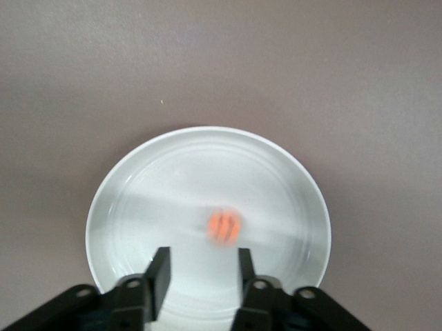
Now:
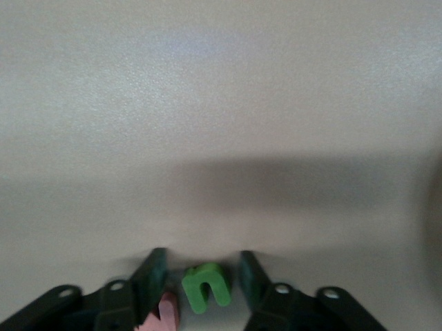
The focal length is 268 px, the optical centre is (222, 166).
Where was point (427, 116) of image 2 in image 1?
[97, 138]
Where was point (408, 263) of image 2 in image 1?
[69, 222]
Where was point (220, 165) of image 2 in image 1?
out of view
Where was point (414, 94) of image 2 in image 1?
[93, 121]
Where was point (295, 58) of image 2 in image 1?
[21, 70]
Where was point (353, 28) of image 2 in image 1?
[63, 66]
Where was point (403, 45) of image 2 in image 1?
[92, 89]
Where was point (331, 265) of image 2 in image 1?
[20, 209]
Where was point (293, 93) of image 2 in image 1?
[15, 92]
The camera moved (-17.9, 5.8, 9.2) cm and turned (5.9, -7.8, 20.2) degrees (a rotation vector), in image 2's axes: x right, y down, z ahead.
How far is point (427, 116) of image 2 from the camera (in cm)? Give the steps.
Same point in image 1: (97, 138)
Lens distortion: small
Without the rotation = (97, 138) rotated by (-5.9, 7.8, -20.2) degrees = (141, 202)
Parallax in x = 141 − 427 = -286 px
Pixels from centre = 141 − 222 = -81 px
Depth = (focal length × move right − pixels from centre × move ahead) ÷ parallax = (268 × (-17.9) − (-81) × 9.2) ÷ (-286) = (-4797.2 − (-745.2)) ÷ (-286) = -4052 ÷ (-286) = 14.2 cm
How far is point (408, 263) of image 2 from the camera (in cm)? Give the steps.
Same point in image 1: (69, 222)
Lens distortion: small
Without the rotation = (69, 222) rotated by (-5.9, 7.8, -20.2) degrees = (141, 289)
Parallax in x = 141 − 408 = -267 px
Pixels from centre = 141 − 222 = -81 px
Depth = (focal length × move right − pixels from centre × move ahead) ÷ parallax = (268 × (-17.9) − (-81) × 9.2) ÷ (-267) = (-4797.2 − (-745.2)) ÷ (-267) = -4052 ÷ (-267) = 15.2 cm
